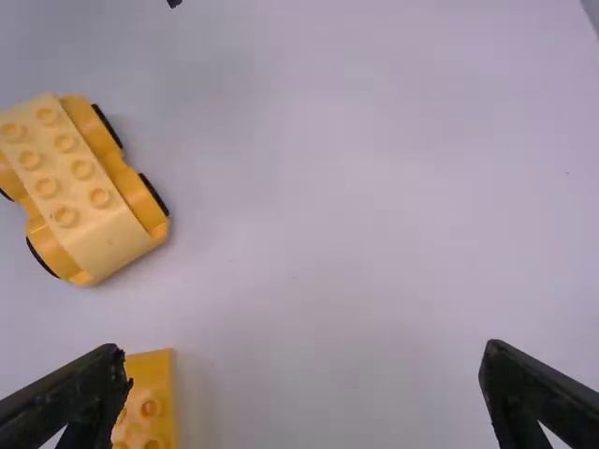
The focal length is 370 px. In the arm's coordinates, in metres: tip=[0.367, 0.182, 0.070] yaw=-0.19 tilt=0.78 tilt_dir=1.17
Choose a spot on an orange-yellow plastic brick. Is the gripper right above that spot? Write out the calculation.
Orange-yellow plastic brick: at (146, 423)
Going straight down, the gripper lands at: (265, 354)
Gap right in the picture ≈ -0.053 m
Gap up in the picture ≈ -0.027 m
Picture right, in the arm's axes = (cos(yaw), sin(yaw)) = (cos(-0.19), sin(-0.19)) = (0.982, -0.189)
Picture up, in the arm's axes = (-sin(yaw), cos(yaw)) = (0.189, 0.982)
Move = gap right × picture right + gap up × picture up = -0.053 × (0.982, -0.189) + (-0.027) × (0.189, 0.982) = (-0.057, -0.016) m
Goal = tip + move = (0.367, 0.182) + (-0.057, -0.016) = (0.310, 0.166) m
Length of the move = √((-0.057)² + (-0.016)²) = 0.059 m
Lined up (within 0.02 m)? 0.059 ≥ 0.02, so no
